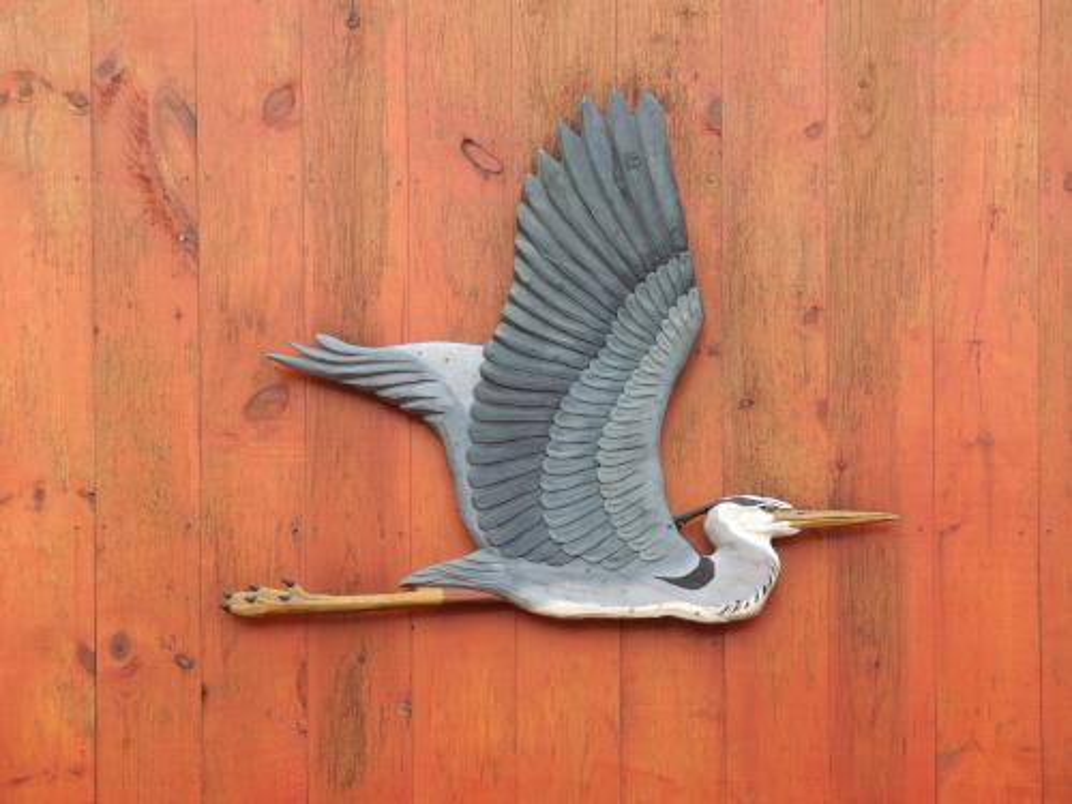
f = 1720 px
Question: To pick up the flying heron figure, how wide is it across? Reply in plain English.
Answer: Maybe 0.85 m.

